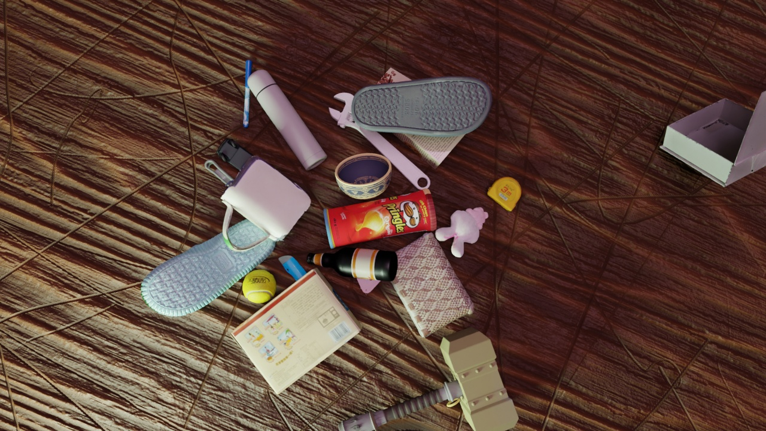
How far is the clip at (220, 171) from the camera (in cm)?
111.8
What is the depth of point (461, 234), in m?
1.107
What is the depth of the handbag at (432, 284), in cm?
111.2
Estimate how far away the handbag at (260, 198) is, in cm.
106.9
